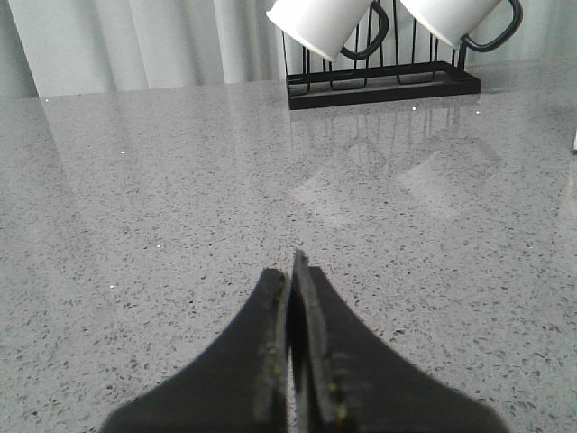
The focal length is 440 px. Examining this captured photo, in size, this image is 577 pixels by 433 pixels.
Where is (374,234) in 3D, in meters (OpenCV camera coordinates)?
(0.054, 0.022, 0.279)

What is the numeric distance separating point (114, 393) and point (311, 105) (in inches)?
16.07

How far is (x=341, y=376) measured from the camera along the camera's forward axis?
0.064 metres

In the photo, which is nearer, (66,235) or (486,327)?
(486,327)

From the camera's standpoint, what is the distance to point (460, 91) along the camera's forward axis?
53.7 cm

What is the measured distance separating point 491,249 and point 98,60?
63.3 cm

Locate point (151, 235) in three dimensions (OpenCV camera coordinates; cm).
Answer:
(-9.2, 2.5, 29.7)

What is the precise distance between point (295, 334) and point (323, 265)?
6.06 inches

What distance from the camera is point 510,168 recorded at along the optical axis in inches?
13.73

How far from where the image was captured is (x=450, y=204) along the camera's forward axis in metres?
0.305

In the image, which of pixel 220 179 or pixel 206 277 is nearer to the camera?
pixel 206 277

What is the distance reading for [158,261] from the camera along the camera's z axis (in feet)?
0.885

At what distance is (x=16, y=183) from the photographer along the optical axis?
39.6 cm

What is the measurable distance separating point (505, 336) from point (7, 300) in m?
0.255

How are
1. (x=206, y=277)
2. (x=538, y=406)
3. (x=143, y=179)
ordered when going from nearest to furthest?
(x=538, y=406) < (x=206, y=277) < (x=143, y=179)

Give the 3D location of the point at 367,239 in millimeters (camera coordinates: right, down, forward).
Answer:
(48, 25, 273)

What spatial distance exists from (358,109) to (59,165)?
320 millimetres

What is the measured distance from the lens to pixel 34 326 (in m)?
0.227

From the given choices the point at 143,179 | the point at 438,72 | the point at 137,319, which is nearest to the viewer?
the point at 137,319

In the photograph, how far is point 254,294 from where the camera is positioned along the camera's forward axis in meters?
0.094

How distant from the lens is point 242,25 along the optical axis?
658mm

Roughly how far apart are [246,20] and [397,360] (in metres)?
0.659
